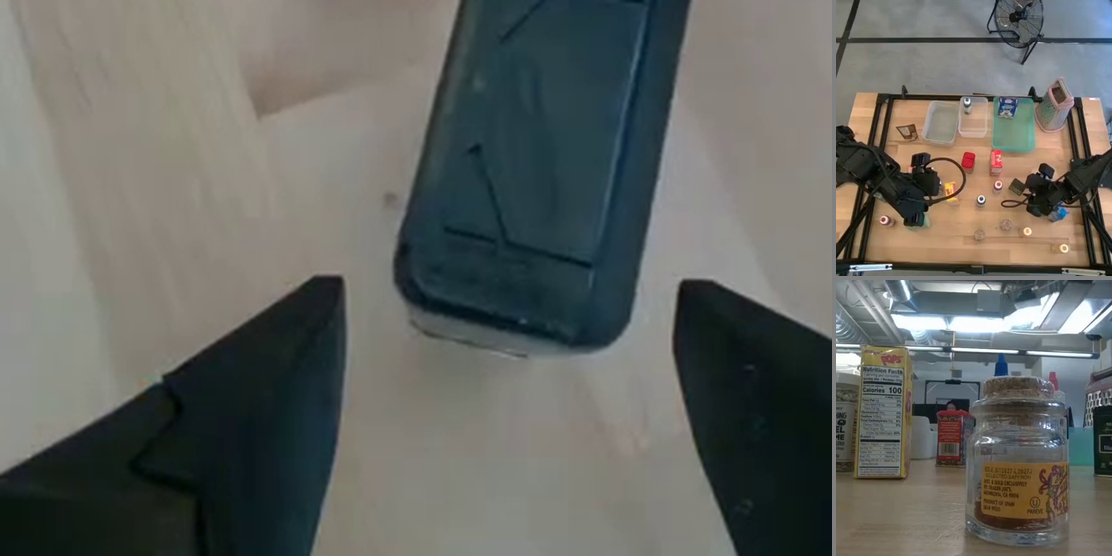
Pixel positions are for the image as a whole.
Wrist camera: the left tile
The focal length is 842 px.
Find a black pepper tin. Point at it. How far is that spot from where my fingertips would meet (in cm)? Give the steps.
Where the fingertips would meet: pixel (522, 315), depth ≈ 10.9 cm
Black pepper tin: pixel (541, 158), depth ≈ 10.9 cm
Forward = object depth − fingertip depth = 10.9 − 10.9 = 0.0 cm
Right of the fingertips ≈ 0.2 cm
Down from the fingertips ≈ -2.0 cm
Distance = √(forward² + right² + down²) = √(0.0² + 0.2² + (-2.0)²) = 2.0 cm
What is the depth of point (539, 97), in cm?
11.1
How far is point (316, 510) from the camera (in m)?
0.091
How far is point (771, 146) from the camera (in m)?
0.195
